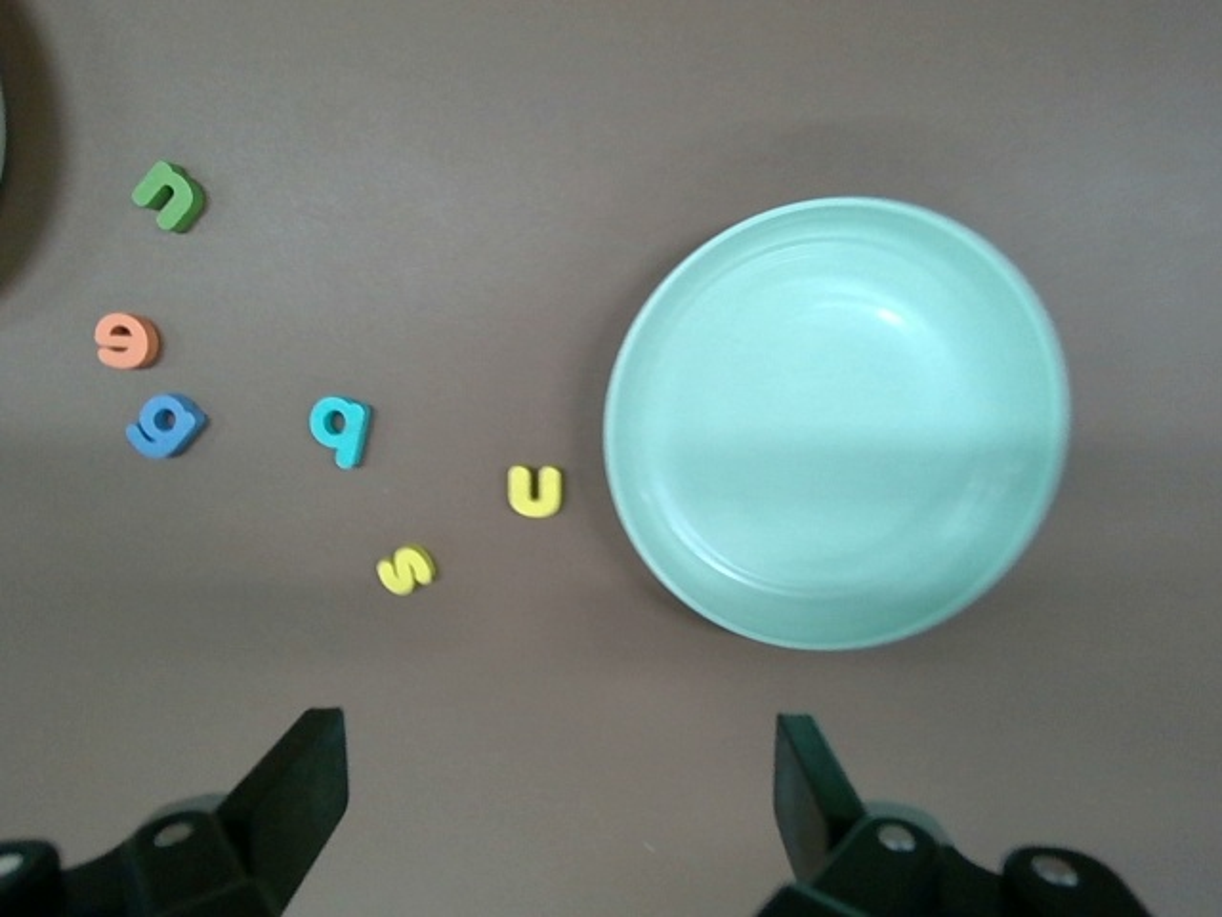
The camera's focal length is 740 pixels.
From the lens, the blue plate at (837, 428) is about 13.4 inches away.
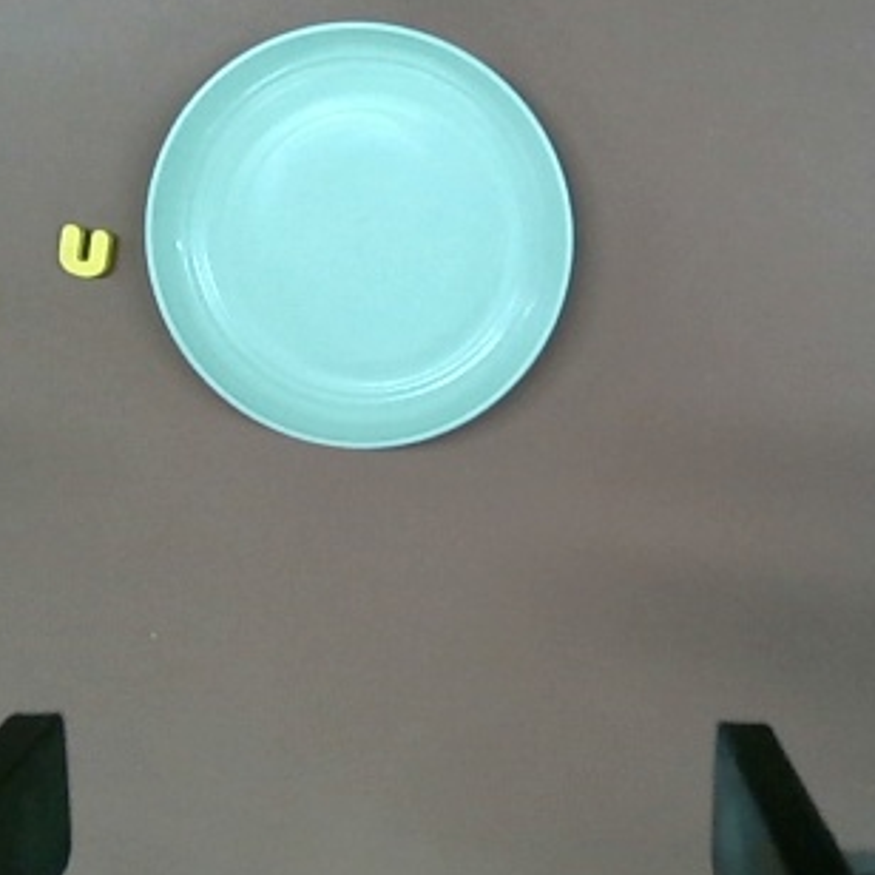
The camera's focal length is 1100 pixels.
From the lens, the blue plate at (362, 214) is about 20.8 inches away.
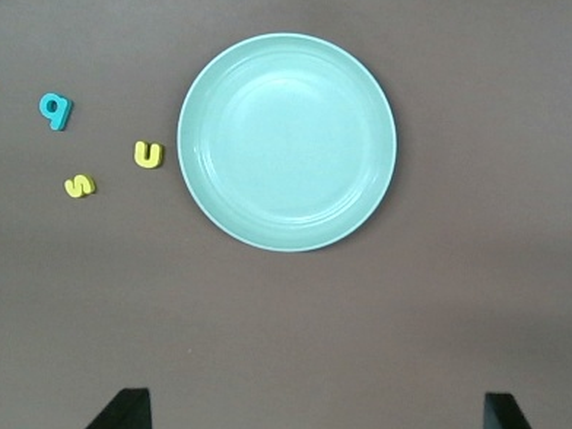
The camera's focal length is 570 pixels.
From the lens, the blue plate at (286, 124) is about 20.8 inches away.
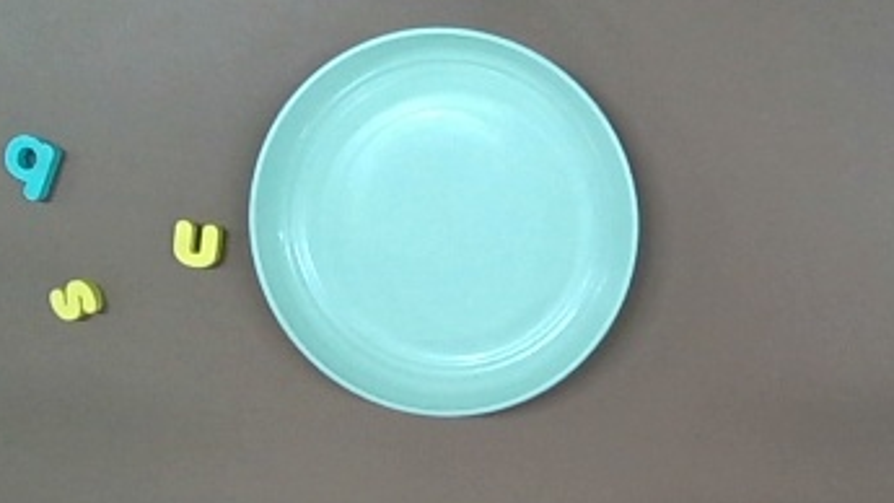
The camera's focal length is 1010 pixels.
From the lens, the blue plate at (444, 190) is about 20.8 inches away.
